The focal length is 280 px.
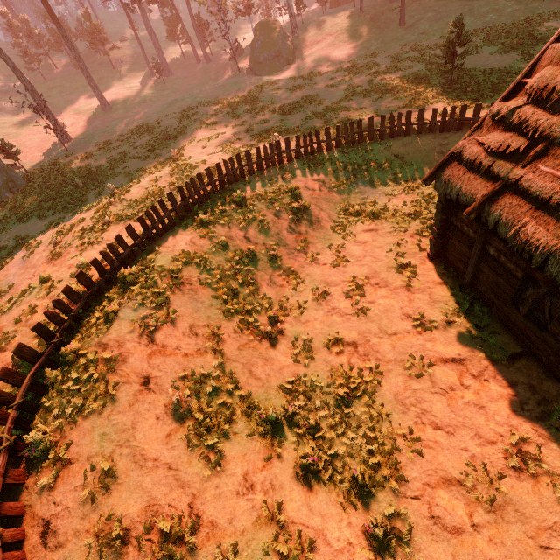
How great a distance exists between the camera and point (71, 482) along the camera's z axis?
569cm

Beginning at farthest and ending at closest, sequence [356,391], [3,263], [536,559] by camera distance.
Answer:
[3,263], [356,391], [536,559]

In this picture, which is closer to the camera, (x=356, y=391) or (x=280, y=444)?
(x=280, y=444)

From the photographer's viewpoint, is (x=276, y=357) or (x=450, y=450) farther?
(x=276, y=357)

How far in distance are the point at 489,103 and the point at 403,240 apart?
36.1 ft

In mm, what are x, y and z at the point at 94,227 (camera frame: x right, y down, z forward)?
(-8608, -2422, 13023)

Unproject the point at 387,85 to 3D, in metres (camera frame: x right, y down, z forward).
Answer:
(8.55, -15.53, 22.33)

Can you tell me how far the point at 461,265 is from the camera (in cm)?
955

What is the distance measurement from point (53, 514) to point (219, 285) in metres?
6.96

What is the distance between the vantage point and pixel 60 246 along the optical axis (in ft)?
40.5

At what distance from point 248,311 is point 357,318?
3881 millimetres

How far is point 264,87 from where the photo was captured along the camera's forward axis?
102 feet

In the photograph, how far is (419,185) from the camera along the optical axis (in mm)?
14219

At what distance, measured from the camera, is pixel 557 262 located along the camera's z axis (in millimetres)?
5676

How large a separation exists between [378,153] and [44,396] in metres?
17.5

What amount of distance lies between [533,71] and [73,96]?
6436 centimetres

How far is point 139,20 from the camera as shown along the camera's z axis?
77.8 metres

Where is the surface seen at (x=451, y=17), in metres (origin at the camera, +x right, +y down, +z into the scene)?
(17.45, -26.60, 28.42)

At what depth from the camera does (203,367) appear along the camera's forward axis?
8.05 m

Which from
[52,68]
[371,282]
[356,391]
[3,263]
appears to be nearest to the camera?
[356,391]

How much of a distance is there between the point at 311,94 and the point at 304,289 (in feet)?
76.3

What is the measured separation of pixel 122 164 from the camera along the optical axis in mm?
24047

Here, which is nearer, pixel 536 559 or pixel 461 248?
pixel 536 559
